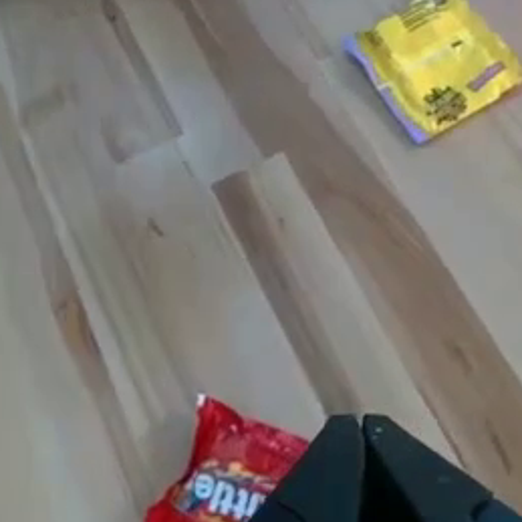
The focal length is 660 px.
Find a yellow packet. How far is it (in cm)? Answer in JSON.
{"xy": [442, 67], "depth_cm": 36.3}
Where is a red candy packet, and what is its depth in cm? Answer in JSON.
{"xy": [248, 452], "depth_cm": 29.5}
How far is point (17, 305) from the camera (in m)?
0.346
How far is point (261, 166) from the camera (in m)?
0.361
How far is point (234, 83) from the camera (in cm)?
38.4
